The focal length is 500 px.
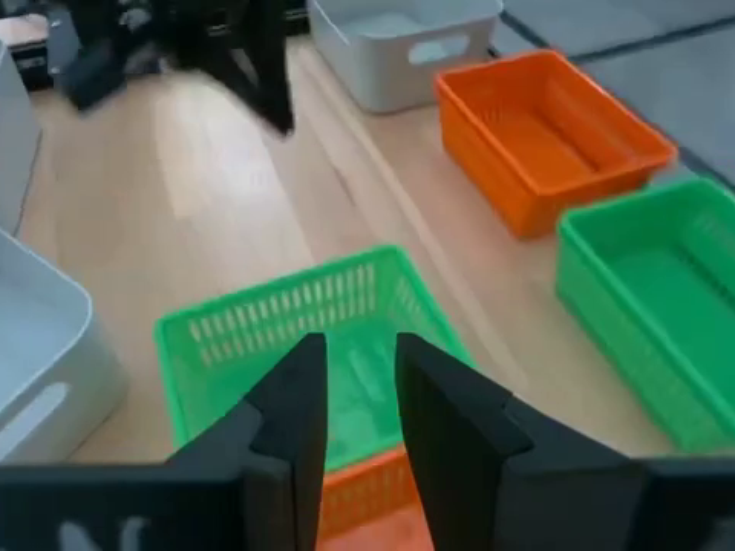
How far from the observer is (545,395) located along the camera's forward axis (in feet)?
1.012

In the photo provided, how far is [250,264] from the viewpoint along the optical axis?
0.373 m

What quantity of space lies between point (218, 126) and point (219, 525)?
1.607 ft

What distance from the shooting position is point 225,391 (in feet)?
1.003

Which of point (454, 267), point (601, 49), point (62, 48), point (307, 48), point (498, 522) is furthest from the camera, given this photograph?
point (601, 49)

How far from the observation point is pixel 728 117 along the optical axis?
1.626 meters

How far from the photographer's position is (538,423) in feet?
0.222

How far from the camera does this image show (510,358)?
0.324 metres

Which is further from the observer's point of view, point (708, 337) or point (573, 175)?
point (573, 175)

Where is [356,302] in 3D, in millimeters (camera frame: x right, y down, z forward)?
(-9, 18, 330)

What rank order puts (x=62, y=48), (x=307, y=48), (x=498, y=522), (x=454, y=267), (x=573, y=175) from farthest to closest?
(x=307, y=48)
(x=62, y=48)
(x=573, y=175)
(x=454, y=267)
(x=498, y=522)

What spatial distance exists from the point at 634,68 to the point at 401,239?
1807 millimetres

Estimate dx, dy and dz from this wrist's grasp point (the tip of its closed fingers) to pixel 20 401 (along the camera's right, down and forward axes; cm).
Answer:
(-16.3, 4.0, 10.6)

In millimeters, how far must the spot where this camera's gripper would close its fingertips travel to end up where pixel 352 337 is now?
225

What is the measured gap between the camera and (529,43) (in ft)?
6.228

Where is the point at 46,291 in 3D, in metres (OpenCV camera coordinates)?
(-0.212, 0.011, 0.308)

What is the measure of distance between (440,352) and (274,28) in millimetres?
240

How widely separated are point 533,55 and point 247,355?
338mm

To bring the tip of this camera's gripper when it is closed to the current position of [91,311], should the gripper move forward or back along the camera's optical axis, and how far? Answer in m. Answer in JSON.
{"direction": "forward", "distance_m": 0.137}

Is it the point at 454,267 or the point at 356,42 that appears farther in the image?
the point at 356,42

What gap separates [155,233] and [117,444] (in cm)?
17.2

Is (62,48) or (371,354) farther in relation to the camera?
(62,48)

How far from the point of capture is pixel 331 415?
29.9cm

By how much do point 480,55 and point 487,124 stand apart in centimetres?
6.5

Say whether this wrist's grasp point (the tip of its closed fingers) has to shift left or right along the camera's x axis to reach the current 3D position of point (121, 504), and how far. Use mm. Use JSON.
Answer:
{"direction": "left", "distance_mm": 17}

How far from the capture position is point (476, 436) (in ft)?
0.225

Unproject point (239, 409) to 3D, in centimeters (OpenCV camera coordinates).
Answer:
(-1.8, 1.9, 6.8)
